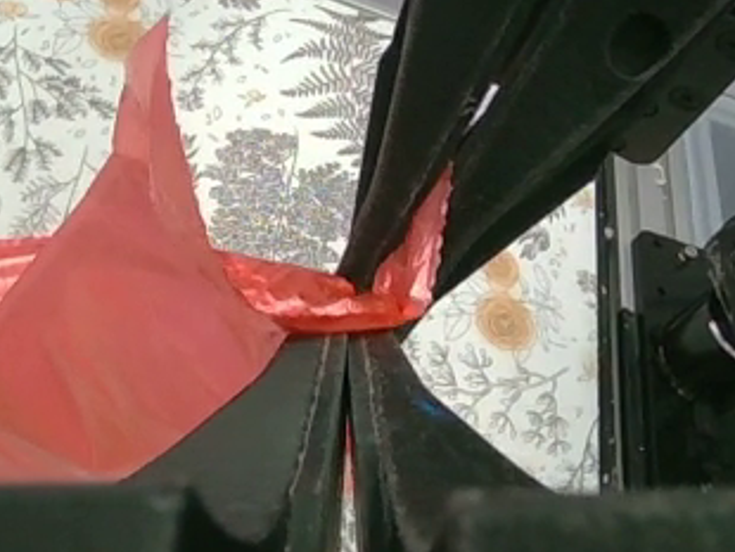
From where the picture was taken, the spot at column 548, row 91 is about fourteen centimetres away.
The straight-line distance between the spot at column 352, row 110 and the spot at column 437, row 420 is fifty-five centimetres.
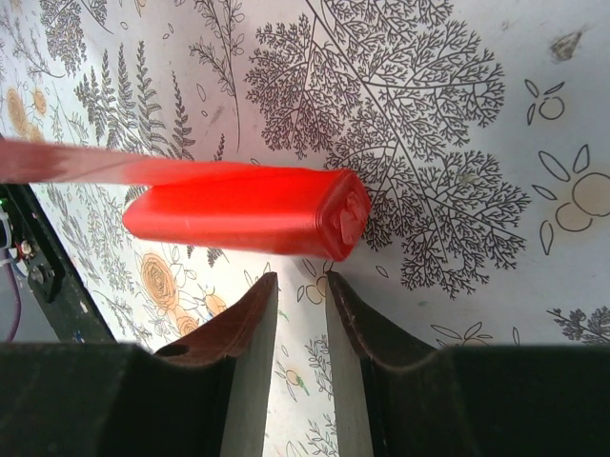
From where the picture was taken, the spot at column 39, row 295 is about forty-two centimetres away.
The straight-line distance between the spot at column 594, row 276 and the spot at column 382, row 60 is nine centimetres.
